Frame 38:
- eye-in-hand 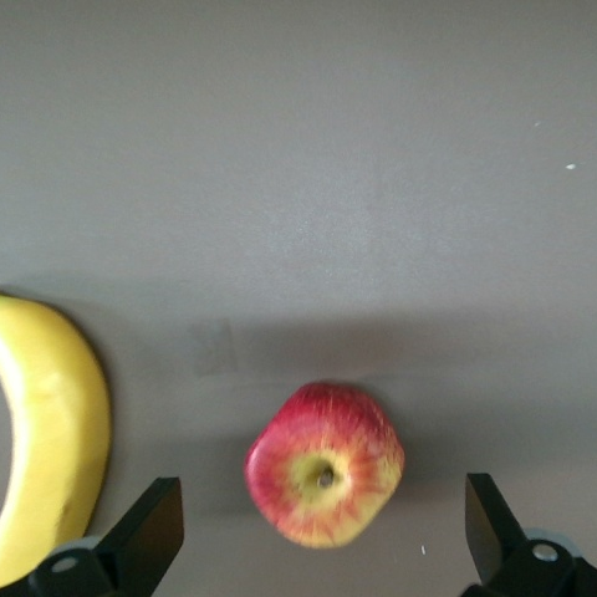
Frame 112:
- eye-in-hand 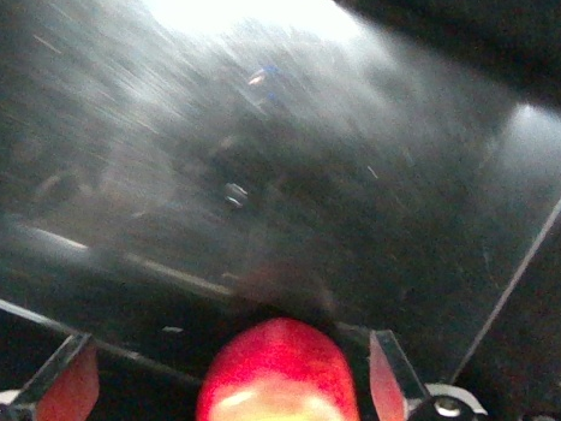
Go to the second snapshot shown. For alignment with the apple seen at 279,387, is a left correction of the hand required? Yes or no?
No.
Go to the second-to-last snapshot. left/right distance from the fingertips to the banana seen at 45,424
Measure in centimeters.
left: 14.0
